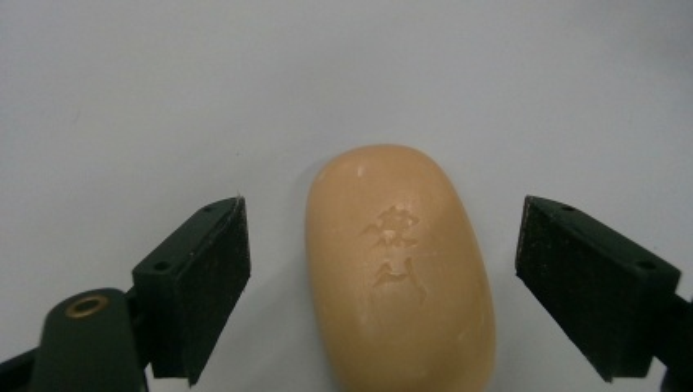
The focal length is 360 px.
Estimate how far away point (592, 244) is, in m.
0.071
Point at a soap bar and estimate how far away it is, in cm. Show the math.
Pixel: (401, 270)
Opposite edges: (309, 281), (483, 262)
Size in the image = √((483 - 309)² + (281 - 262)²) = 175 px
True size ≈ 5.7 cm
Depth = focal length × true size / size in the image = 360 × 5.7 / 175 = 11.7 cm
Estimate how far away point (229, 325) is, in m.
0.126
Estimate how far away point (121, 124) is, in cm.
16.1
